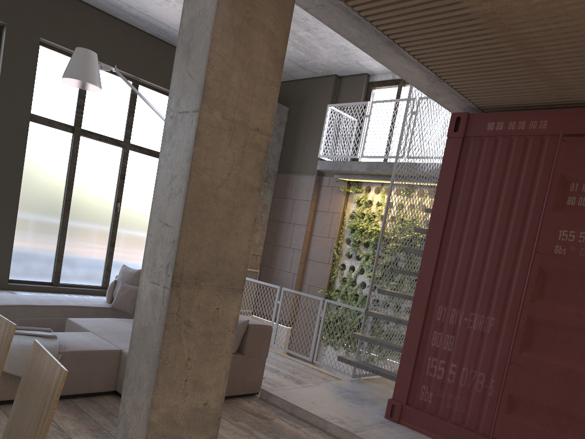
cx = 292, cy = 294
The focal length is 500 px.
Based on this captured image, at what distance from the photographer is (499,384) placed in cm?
442

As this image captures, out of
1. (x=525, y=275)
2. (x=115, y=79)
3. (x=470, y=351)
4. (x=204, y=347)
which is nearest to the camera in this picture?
(x=204, y=347)

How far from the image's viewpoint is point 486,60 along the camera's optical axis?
370 cm

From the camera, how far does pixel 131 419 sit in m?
2.94

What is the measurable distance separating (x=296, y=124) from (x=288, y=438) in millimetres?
7791

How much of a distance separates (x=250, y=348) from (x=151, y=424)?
93.6 inches

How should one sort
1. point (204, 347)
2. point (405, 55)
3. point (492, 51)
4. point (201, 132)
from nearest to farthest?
point (201, 132) → point (204, 347) → point (492, 51) → point (405, 55)

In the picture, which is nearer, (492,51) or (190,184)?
(190,184)

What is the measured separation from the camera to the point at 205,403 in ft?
10.1

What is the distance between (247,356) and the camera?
17.0 ft

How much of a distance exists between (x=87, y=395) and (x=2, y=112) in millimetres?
6033

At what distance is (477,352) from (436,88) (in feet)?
7.83

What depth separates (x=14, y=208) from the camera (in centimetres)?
852

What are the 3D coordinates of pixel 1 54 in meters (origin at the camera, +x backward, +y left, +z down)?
(-8.02, 4.66, -3.86)

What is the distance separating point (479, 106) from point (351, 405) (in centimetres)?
322

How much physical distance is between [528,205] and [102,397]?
4139 millimetres

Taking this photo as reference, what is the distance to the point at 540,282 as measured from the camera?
4211mm

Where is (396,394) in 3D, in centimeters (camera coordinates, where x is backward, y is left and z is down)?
(-509, -106, 101)

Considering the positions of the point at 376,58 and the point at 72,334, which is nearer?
the point at 376,58

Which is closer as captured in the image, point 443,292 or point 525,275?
point 525,275

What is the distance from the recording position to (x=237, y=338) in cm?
507

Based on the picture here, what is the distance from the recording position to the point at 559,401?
13.3 ft

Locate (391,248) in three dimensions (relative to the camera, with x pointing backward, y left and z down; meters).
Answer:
(-8.85, -1.75, -0.81)
